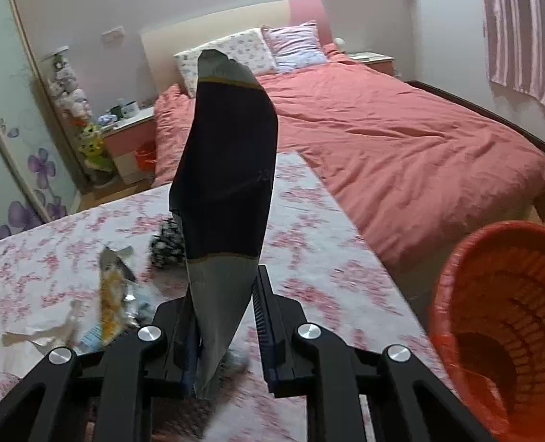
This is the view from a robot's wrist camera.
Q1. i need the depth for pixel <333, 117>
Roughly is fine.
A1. 1.22 meters

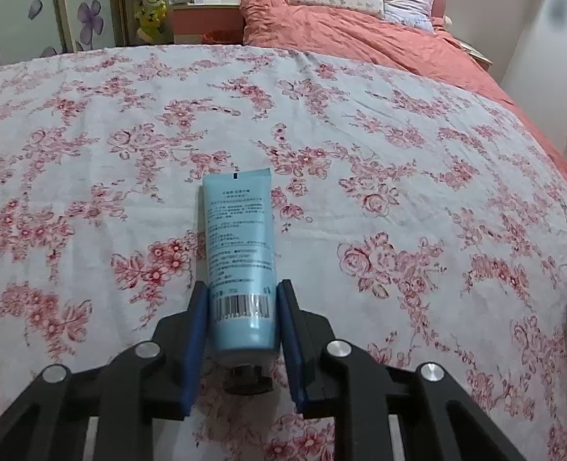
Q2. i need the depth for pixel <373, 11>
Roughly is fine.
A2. 1.58 meters

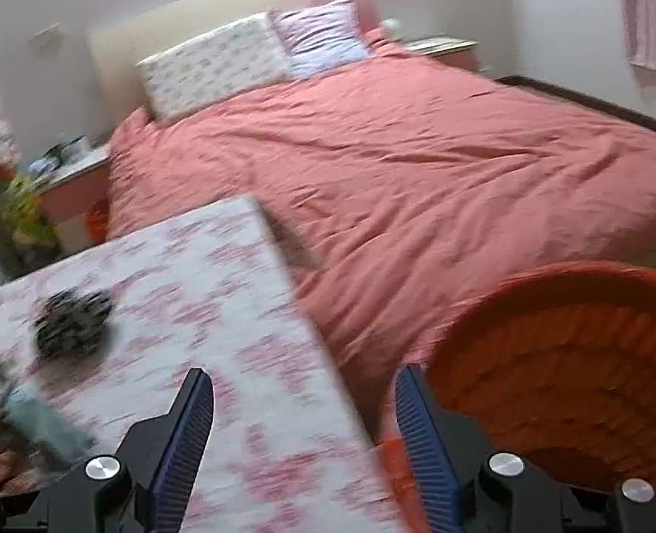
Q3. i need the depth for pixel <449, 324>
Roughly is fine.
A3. 0.31 meters

